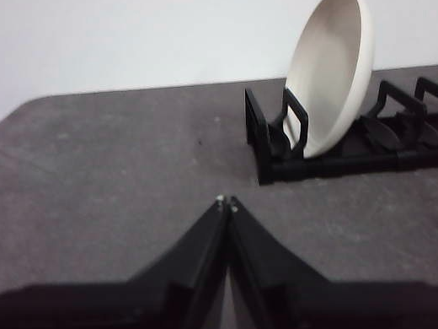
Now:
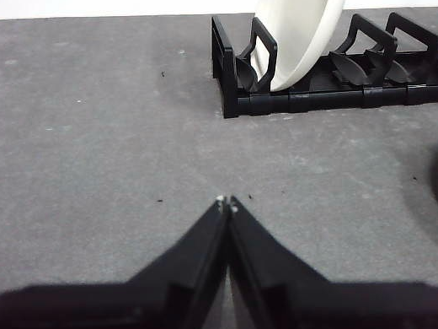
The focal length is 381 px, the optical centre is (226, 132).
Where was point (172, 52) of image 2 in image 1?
[208, 120]
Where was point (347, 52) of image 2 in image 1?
[378, 116]
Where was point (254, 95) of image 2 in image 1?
[288, 162]
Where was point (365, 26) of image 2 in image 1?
[393, 92]
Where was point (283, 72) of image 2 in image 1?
[315, 138]
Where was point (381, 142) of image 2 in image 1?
[419, 208]
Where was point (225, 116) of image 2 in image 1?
[260, 184]
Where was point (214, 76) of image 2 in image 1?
[248, 142]
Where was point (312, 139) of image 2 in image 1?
[347, 206]
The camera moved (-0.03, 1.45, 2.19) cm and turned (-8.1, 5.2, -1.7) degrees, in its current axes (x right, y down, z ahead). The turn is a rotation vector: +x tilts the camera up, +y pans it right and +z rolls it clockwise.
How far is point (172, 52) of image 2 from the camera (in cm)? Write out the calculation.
Same point in image 1: (208, 120)
Lens distortion: small
With the camera's turn undone = (208, 120) rotated by (8.1, -5.2, 1.7) degrees = (174, 64)
Parallax in y = 64 - 52 = 12 px
Pixels from centre = 64 - 132 = -68 px
Depth = (focal length × move down - pixels from centre × move ahead) / parallax = (381 × 1.45 - (-68) × 2.19) / 12 = (552.45 - (-148.92)) / 12 = 701.37 / 12 = 58.4 cm
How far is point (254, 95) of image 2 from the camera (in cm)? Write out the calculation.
Same point in image 1: (288, 162)
Lens distortion: small
With the camera's turn undone = (288, 162) rotated by (8.1, -5.2, 1.7) degrees = (253, 109)
Parallax in y = 109 - 95 = 14 px
Pixels from centre = 109 - 132 = -23 px
Depth = (focal length × move down - pixels from centre × move ahead) / parallax = (381 × 1.45 - (-23) × 2.19) / 14 = (552.45 - (-50.37)) / 14 = 602.82 / 14 = 43.1 cm
